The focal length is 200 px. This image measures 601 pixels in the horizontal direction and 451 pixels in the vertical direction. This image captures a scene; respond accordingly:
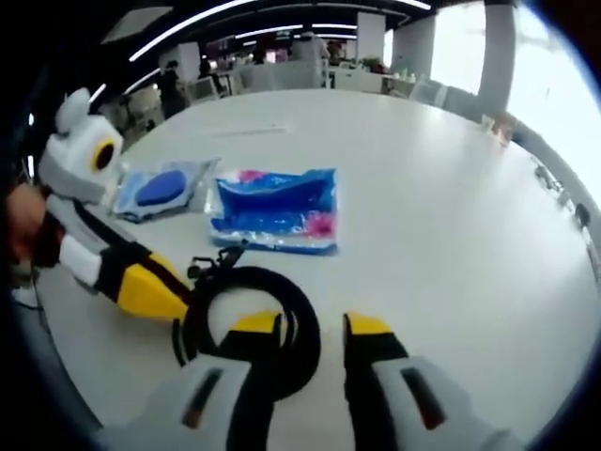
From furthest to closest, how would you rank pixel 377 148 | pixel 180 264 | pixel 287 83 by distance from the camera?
pixel 287 83, pixel 377 148, pixel 180 264

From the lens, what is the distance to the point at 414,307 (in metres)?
0.14

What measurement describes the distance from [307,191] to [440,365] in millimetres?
198

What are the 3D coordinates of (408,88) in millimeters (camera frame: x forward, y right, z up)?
(2134, 1494, 2100)

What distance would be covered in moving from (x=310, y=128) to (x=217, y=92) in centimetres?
274.0

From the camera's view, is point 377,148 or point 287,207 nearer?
point 287,207

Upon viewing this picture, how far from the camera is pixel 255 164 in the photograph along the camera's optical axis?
0.925ft

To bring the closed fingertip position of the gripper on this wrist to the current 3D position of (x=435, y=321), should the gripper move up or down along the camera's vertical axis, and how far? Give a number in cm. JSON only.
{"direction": "down", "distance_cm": 2.2}

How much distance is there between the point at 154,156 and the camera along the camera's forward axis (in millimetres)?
374

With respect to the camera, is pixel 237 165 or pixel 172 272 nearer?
pixel 172 272

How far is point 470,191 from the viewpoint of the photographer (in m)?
0.24

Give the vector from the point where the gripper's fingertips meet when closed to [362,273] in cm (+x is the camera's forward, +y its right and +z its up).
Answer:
(3.3, 3.4, 1.6)

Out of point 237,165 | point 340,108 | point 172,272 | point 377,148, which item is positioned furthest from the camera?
point 340,108

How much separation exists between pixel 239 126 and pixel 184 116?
1.764 feet

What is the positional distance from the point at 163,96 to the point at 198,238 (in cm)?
381.0

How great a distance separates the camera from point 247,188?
0.19m

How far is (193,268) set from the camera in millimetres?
150

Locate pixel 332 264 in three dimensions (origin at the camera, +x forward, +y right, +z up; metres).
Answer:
(0.167, 0.021, -0.031)

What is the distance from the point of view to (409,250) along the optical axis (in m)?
0.17

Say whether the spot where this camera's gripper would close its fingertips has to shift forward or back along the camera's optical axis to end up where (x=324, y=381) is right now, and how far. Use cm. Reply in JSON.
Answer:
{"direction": "back", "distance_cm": 2.3}

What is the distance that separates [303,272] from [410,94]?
2.64 metres

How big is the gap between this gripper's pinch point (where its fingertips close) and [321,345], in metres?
0.03

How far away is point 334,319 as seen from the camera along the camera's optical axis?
5.34 inches

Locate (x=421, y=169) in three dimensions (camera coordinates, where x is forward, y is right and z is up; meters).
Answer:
(0.269, 0.180, 0.094)

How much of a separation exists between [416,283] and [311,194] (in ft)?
0.42

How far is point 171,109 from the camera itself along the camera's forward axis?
2.37 m

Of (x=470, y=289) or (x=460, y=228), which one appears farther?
(x=460, y=228)
